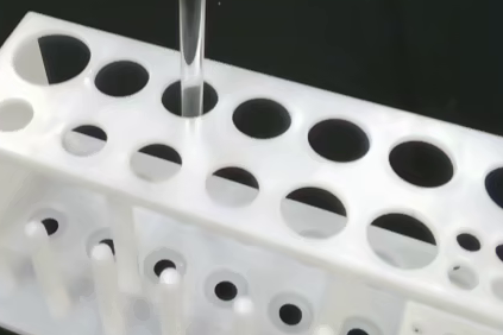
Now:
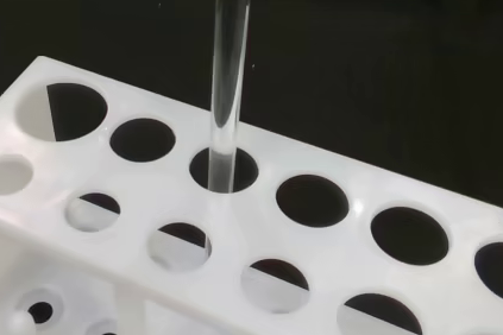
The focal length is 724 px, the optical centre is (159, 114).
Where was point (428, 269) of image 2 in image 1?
[351, 164]
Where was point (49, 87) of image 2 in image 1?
[39, 39]
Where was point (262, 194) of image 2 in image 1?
[221, 116]
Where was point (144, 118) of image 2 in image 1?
[122, 60]
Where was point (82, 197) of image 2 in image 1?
[75, 129]
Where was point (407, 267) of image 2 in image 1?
[334, 164]
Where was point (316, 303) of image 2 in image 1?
[264, 197]
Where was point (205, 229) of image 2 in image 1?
[176, 147]
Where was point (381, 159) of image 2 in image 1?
[332, 80]
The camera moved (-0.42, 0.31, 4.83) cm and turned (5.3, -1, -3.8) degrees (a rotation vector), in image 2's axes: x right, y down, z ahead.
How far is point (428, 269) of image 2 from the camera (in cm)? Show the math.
Match in image 1: (351, 164)
Lens distortion: small
Corrected for the turn = (351, 164) rotated by (-5.3, 1, 3.8) degrees = (361, 246)
Disparity in x = 361 - 428 = -67 px
Pixels from centre = 361 - 159 = 202 px
Depth = (focal length · move right - pixels from centre · move ahead) / disparity = (724 · (-0.42) - 202 · 4.83) / (-67) = (-304.08 - 975.66) / (-67) = -1279.74 / (-67) = 19.1 cm
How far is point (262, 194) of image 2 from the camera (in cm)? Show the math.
Match in image 1: (221, 116)
Lens distortion: small
Corrected for the turn = (221, 116) rotated by (-5.3, 1, 3.8) degrees = (232, 188)
Disparity in x = 232 - 262 = -30 px
Pixels from centre = 232 - 159 = 73 px
Depth = (focal length · move right - pixels from centre · move ahead) / disparity = (724 · (-0.42) - 73 · 4.83) / (-30) = (-304.08 - 352.59) / (-30) = -656.67 / (-30) = 21.9 cm
